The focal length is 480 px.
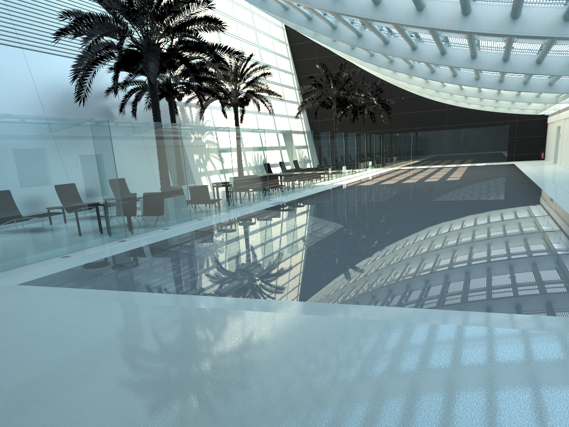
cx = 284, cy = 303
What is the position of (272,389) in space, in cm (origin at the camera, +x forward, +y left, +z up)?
(366, 9, -65)

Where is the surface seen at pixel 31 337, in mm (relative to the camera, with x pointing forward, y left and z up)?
(5138, 2678, -355)

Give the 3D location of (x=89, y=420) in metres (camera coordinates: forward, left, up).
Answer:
(3.39, 1.36, -0.82)

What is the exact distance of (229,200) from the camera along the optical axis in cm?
1602

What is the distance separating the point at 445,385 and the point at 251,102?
107ft

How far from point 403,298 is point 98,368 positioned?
347cm

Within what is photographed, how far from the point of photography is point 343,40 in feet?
54.7

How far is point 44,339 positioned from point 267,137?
15.2 meters

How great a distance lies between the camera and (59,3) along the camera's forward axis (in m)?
18.5

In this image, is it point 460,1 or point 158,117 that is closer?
point 460,1

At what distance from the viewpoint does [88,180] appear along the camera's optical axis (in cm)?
1031

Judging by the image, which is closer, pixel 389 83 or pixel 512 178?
pixel 512 178

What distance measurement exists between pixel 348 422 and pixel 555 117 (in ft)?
118

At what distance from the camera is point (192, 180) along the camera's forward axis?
14.0 meters

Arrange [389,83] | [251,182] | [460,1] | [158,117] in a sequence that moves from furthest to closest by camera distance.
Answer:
[389,83] > [251,182] > [158,117] > [460,1]

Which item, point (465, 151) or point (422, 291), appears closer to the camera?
point (422, 291)

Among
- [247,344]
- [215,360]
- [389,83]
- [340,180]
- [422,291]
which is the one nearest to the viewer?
[215,360]

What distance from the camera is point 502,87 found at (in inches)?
808

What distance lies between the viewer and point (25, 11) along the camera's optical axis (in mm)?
17056

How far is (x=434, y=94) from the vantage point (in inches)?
1274

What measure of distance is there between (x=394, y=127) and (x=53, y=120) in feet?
116

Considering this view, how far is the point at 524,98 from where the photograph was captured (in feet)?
83.6

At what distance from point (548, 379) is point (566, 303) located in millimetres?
2116
